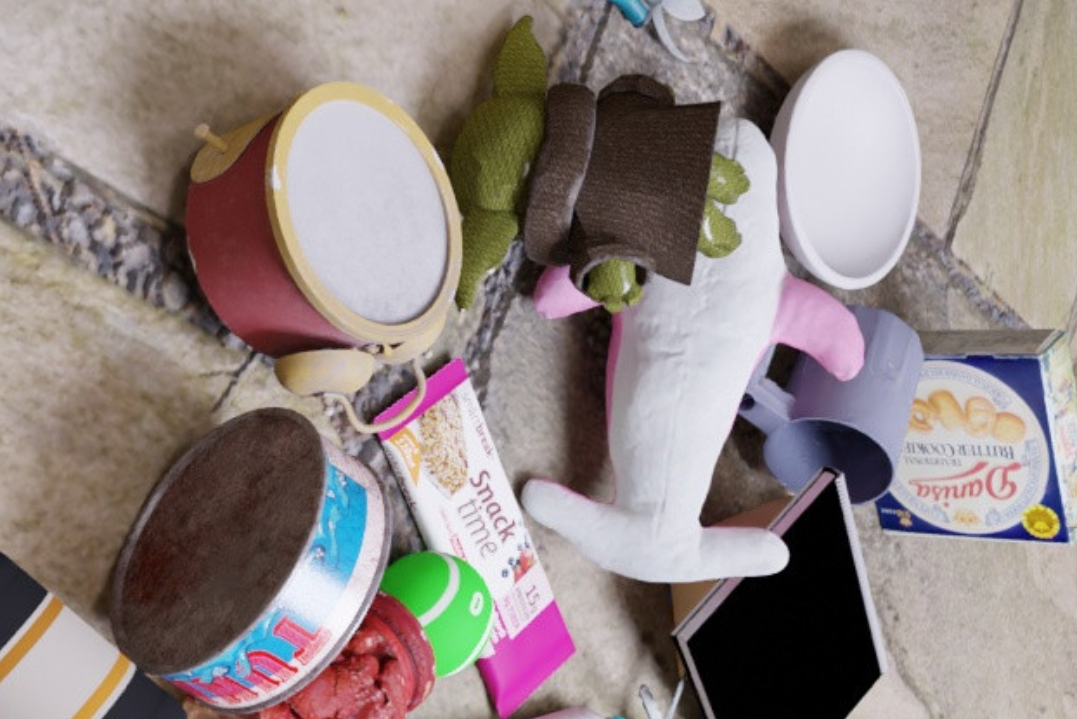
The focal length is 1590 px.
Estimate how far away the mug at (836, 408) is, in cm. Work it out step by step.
Endpoints: (857, 306), (857, 504)
Actual size: about 12.6 cm
Size in pixels = 504 - 306 = 198 px
Depth = focal length * actual size / size in pixels = 1590 * 12.6 / 198 = 101.2 cm
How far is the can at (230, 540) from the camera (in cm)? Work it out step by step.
Endpoints: (331, 439), (157, 680)
Actual size: about 13.0 cm
Size in pixels = sqrt((331 - 157)^2 + (680 - 439)^2) = 297 px
Depth = focal length * actual size / size in pixels = 1590 * 13.0 / 297 = 69.6 cm
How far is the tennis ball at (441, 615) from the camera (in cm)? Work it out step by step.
Endpoints: (407, 553), (476, 659)
Actual size: about 6.5 cm
Size in pixels = sqrt((476 - 407)^2 + (659 - 553)^2) = 126 px
Depth = focal length * actual size / size in pixels = 1590 * 6.5 / 126 = 82.0 cm
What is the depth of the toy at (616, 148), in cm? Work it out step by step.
Endpoints: (448, 170), (745, 170)
Actual size: about 15.4 cm
Size in pixels = 745 - 448 = 297 px
Depth = focal length * actual size / size in pixels = 1590 * 15.4 / 297 = 82.4 cm
